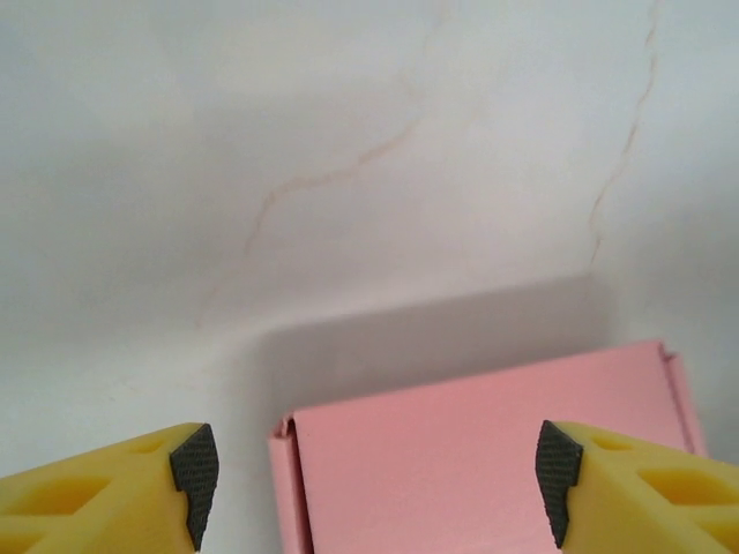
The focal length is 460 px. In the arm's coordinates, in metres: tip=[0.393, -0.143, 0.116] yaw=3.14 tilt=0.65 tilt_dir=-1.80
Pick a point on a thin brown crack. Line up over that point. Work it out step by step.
Thin brown crack: pixel (650, 43)
Spot straight below the gripper: (343, 407)
Offset right in the picture: about 0.170 m
Offset up in the picture: about 0.184 m
Picture right, in the arm's axes = (cos(yaw), sin(yaw)) = (cos(3.14), sin(3.14)) = (-1.000, 0.002)
Picture up, in the arm's axes = (-sin(yaw), cos(yaw)) = (-0.002, -1.000)
Move = offset right * picture right + offset up * picture up = 0.170 * (-1.000, 0.002) + 0.184 * (-0.002, -1.000) = (-0.170, -0.184) m
Goal = tip + move = (0.393, -0.143) + (-0.170, -0.184) = (0.223, -0.327) m
Length of the move = sqrt((-0.170)^2 + (-0.184)^2) = 0.251 m
Lined up already (within 0.02 m)? 0.251 >= 0.02, so no
